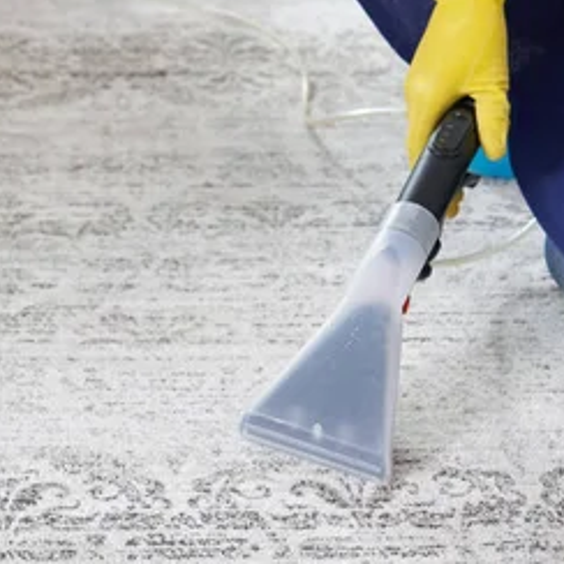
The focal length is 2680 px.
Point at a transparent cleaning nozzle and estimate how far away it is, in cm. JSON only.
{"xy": [366, 329], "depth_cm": 220.9}
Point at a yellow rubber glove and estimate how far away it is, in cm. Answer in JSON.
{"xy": [475, 12], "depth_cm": 231.7}
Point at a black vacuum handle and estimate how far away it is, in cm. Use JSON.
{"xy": [444, 160], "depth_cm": 228.8}
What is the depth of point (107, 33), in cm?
305.9
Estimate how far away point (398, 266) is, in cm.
222.3
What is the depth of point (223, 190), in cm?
265.2
